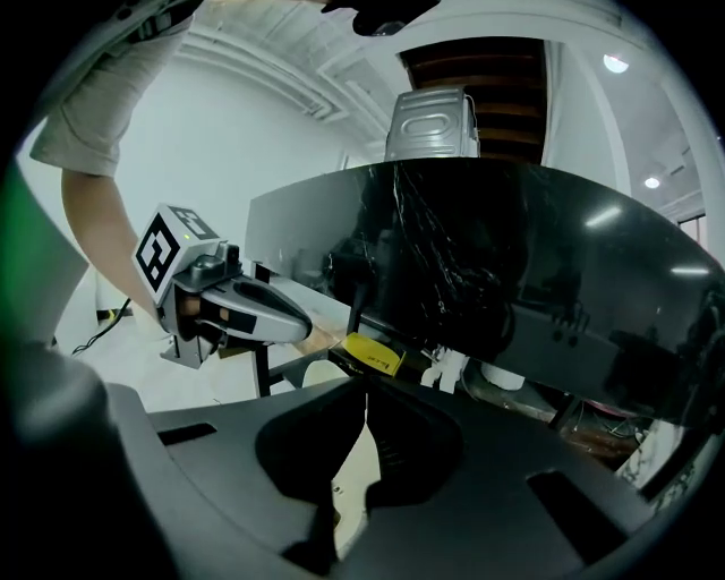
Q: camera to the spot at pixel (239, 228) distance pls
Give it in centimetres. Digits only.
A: 149
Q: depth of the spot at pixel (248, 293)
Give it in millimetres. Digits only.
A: 178
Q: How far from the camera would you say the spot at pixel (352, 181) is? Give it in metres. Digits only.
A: 0.17
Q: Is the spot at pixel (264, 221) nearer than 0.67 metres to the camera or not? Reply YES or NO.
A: YES
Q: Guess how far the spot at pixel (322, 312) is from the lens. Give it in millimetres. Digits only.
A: 1173
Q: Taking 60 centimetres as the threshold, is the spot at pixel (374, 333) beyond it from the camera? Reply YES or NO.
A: YES
